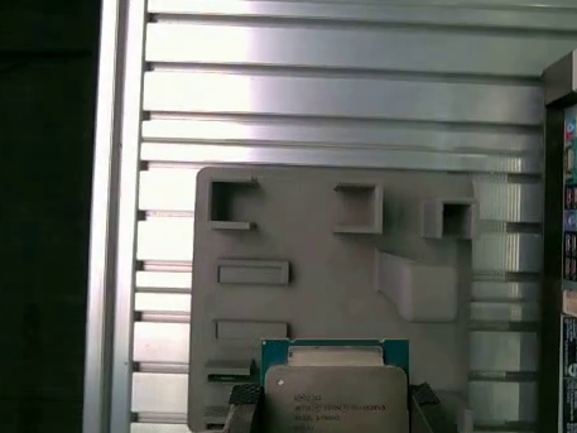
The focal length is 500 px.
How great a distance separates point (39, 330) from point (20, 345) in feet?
0.193

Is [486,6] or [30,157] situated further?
[30,157]

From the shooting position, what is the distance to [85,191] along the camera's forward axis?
1239 mm

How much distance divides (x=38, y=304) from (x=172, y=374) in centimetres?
98.8

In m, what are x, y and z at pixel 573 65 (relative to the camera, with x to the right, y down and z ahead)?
(0.200, -0.106, 0.341)

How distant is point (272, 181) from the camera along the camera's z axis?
39.4 centimetres

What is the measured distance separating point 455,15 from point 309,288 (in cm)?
25.0

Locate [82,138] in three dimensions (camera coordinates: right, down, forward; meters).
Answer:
(-0.506, -0.193, 1.241)

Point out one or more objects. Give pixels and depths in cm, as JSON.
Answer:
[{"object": "cpu", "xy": [335, 422], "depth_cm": 14.8}]

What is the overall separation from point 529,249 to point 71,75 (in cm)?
118.0

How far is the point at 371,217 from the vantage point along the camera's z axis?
368 mm

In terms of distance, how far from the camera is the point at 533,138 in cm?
39.7

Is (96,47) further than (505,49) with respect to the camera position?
Yes

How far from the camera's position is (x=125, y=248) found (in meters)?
0.401

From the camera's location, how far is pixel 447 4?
1.311ft

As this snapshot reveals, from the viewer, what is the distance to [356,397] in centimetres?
14.8

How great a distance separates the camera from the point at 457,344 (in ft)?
1.283

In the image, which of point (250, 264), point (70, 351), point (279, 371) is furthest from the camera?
point (70, 351)
